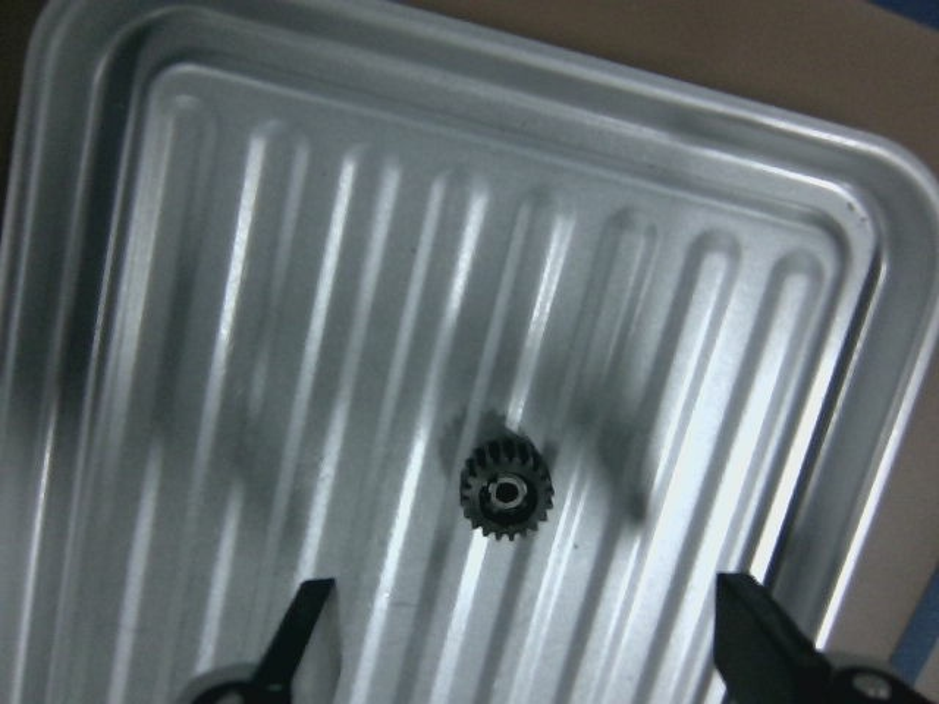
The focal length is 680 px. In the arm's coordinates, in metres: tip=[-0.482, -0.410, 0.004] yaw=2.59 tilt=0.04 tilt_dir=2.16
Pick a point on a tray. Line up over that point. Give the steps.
Tray: pixel (222, 220)
Where the gripper would land: (518, 578)
Error right in the picture ≈ -0.064 m
Error up in the picture ≈ 0.089 m
Picture right, in the arm's axes = (cos(yaw), sin(yaw)) = (cos(2.59), sin(2.59)) = (-0.852, 0.524)
Picture up, in the arm's axes = (-sin(yaw), cos(yaw)) = (-0.524, -0.852)
Move = error right · picture right + error up · picture up = -0.064 · (-0.852, 0.524) + 0.089 · (-0.524, -0.852) = (0.008, -0.109) m
Goal = tip + move = (-0.482, -0.410) + (0.008, -0.109) = (-0.474, -0.519) m
Length of the move = √(0.008² + (-0.109)²) = 0.109 m
Already lined up (within 0.02 m)? 0.109 ≥ 0.02, so no
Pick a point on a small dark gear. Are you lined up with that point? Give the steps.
Small dark gear: pixel (506, 495)
Where the gripper would land: (518, 578)
Error right in the picture ≈ -0.003 m
Error up in the picture ≈ 0.025 m
Picture right, in the arm's axes = (cos(yaw), sin(yaw)) = (cos(2.59), sin(2.59)) = (-0.852, 0.524)
Picture up, in the arm's axes = (-sin(yaw), cos(yaw)) = (-0.524, -0.852)
Move = error right · picture right + error up · picture up = -0.003 · (-0.852, 0.524) + 0.025 · (-0.524, -0.852) = (-0.011, -0.023) m
Goal = tip + move = (-0.482, -0.410) + (-0.011, -0.023) = (-0.493, -0.433) m
Length of the move = √((-0.011)² + (-0.023)²) = 0.025 m
Lined up (within 0.02 m)? 0.025 ≥ 0.02, so no
